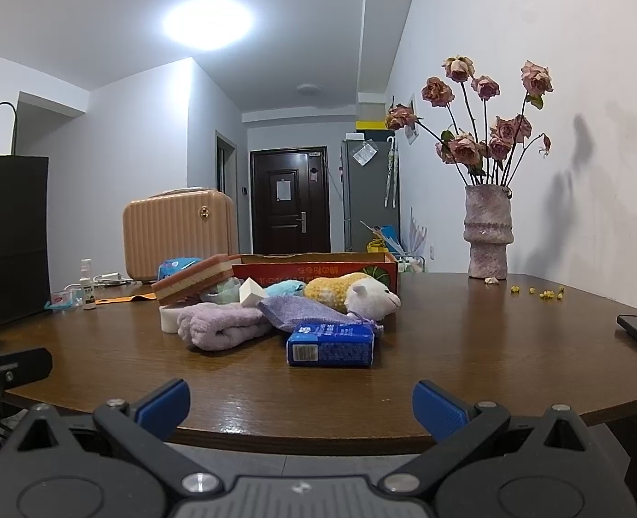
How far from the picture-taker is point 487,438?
0.215 feet

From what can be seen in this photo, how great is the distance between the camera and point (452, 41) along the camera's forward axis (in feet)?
4.492

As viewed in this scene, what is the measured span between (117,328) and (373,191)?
315.3 cm

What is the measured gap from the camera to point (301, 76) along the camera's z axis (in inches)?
146.04

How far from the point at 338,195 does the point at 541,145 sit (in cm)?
435.4

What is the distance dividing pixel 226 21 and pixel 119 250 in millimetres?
2424

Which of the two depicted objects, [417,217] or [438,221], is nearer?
[438,221]

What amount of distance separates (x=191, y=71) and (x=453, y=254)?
3.000 m

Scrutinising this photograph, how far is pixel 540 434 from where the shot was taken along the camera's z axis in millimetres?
62

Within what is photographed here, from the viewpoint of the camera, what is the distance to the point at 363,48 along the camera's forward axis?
275.3cm

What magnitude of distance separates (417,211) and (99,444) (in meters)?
2.676

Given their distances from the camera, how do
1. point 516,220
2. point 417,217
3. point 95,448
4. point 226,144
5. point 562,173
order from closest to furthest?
point 95,448, point 562,173, point 516,220, point 417,217, point 226,144

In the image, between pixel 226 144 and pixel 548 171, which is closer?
pixel 548 171

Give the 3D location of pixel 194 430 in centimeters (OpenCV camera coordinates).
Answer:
(-7.8, 10.6, 18.5)

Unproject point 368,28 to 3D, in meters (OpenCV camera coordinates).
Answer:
(0.432, -1.953, 2.392)

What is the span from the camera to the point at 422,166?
2340 mm

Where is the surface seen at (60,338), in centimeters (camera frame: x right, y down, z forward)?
(-35.7, 9.8, 36.7)

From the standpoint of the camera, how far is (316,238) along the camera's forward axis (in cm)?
516.8

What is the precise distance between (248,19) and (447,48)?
1.844 metres

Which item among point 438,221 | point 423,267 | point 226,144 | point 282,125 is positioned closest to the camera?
point 438,221

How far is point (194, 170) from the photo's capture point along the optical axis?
10.365 feet

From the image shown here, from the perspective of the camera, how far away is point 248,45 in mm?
2872

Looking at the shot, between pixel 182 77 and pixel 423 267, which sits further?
pixel 182 77
